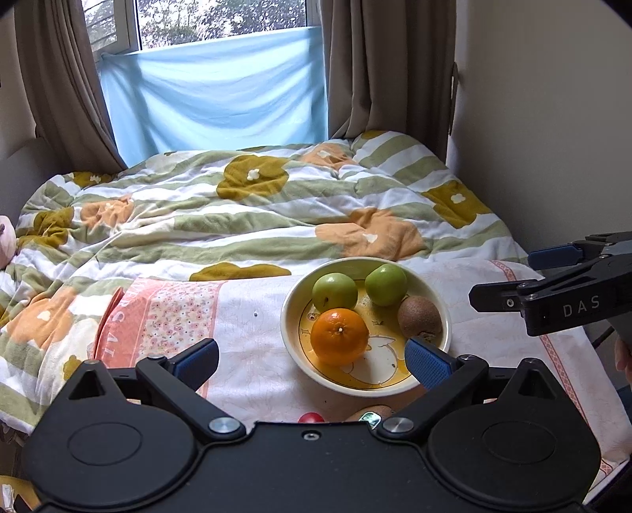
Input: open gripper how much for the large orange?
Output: 0.060m
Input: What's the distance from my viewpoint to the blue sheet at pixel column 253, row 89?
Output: 1.236m
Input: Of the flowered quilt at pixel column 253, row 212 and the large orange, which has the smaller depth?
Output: The large orange
